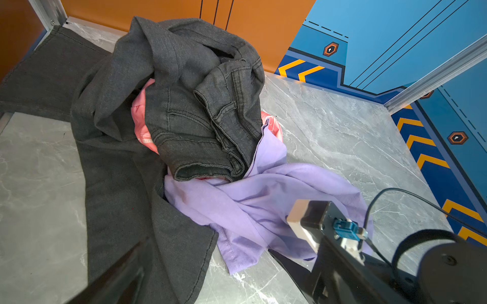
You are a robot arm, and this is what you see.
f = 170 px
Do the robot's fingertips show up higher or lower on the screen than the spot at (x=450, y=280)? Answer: higher
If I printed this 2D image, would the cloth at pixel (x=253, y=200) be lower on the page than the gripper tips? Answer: no
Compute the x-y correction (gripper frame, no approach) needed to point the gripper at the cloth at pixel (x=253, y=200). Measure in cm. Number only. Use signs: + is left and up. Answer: [-2.6, -10.1]
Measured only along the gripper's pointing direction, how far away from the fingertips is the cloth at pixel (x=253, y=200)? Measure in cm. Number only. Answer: 14.5
